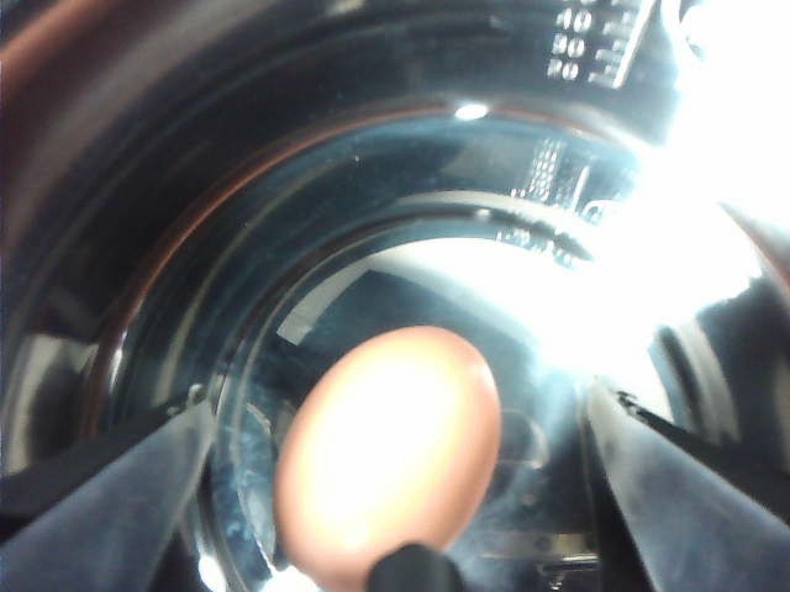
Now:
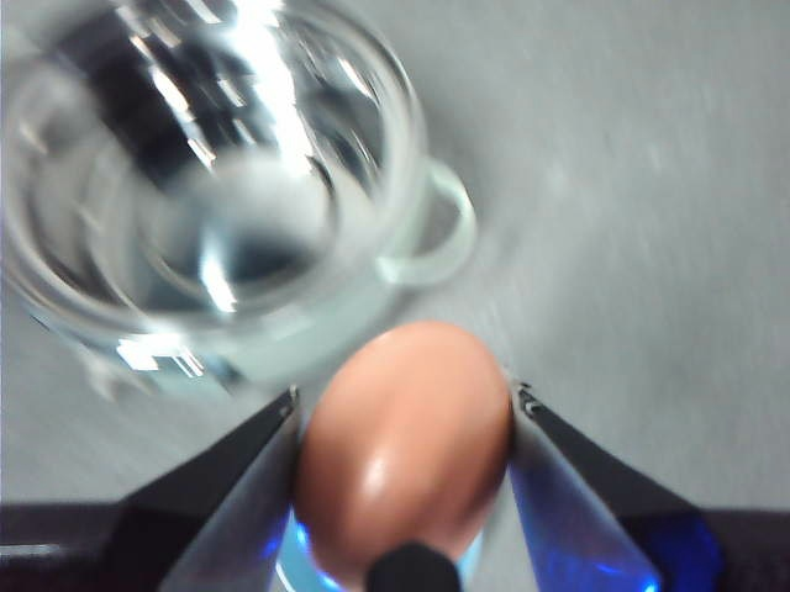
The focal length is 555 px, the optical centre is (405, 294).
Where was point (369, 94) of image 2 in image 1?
out of view
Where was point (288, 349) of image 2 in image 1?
out of view
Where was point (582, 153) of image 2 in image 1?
out of view
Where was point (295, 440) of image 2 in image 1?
on the gripper
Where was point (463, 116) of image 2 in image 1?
out of view
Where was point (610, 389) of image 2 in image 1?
out of view
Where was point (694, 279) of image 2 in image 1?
out of view
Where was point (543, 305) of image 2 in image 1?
out of view
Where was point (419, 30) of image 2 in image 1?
out of view
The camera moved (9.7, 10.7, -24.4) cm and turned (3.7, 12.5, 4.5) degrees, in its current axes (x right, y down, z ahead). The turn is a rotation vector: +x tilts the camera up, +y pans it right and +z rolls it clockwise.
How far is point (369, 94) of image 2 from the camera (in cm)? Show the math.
Same point in image 1: out of view, so can't triangulate
Estimated depth ≈ 33.2 cm
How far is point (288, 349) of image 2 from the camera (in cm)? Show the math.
Same point in image 1: out of view, so can't triangulate
Estimated depth ≈ 29.8 cm
